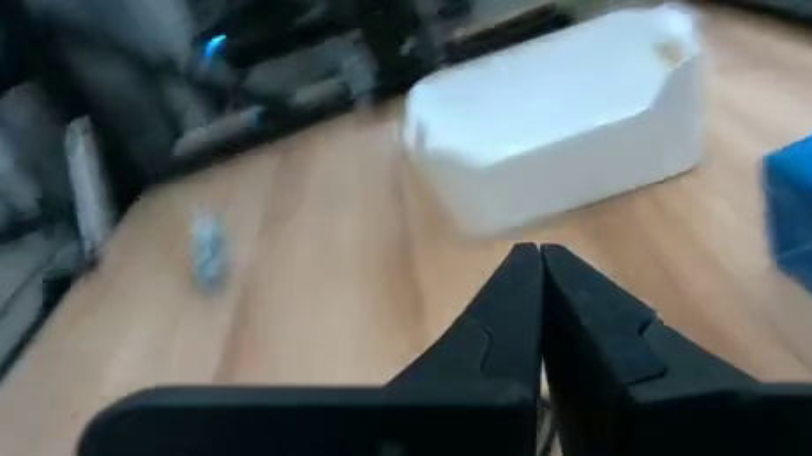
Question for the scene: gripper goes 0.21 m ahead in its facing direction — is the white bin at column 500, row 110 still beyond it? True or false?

True.

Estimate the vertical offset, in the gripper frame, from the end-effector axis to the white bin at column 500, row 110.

Down 0.066 m.

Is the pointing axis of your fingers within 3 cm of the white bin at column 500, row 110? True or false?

False.

